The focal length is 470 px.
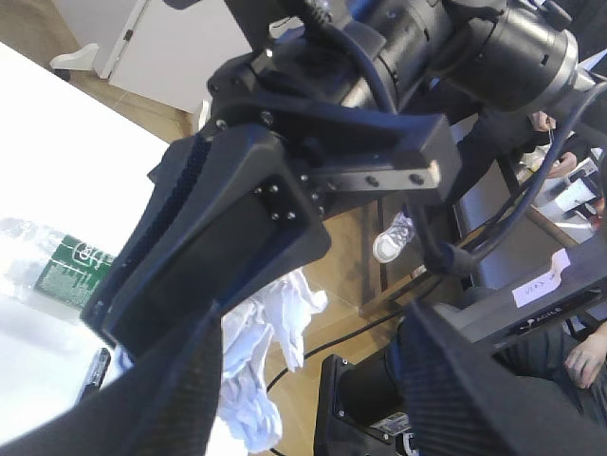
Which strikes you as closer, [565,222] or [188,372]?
[188,372]

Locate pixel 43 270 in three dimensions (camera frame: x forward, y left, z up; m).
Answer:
(0.429, 0.238, -0.053)

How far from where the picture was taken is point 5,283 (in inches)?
17.28

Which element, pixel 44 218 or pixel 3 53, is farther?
pixel 3 53

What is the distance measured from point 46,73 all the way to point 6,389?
0.418 meters

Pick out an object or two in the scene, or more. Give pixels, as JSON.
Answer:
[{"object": "paper", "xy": [247, 392]}]

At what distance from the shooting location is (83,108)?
2.064 feet

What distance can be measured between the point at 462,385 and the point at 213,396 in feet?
0.191

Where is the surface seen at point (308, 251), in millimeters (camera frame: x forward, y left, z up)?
(177, -2, -15)

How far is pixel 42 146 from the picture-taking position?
55.3 centimetres

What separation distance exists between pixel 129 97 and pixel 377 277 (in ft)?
4.411

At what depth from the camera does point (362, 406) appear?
0.550 m

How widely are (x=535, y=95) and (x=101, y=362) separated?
16.65 inches

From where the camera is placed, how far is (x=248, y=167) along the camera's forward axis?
0.156m

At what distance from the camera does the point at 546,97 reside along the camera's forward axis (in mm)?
252

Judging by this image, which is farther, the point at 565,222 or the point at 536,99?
the point at 565,222

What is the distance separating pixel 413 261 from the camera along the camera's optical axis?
244.8 centimetres

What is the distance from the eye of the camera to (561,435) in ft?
0.210
